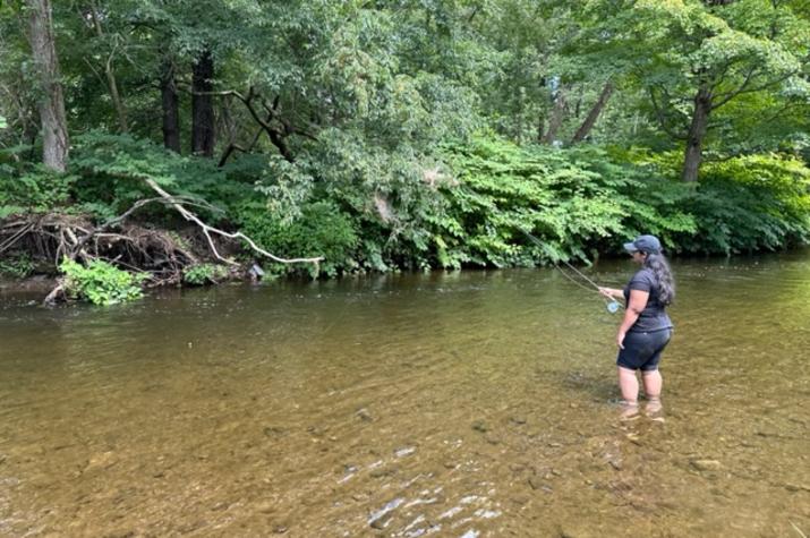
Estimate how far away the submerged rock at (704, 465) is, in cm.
382.0
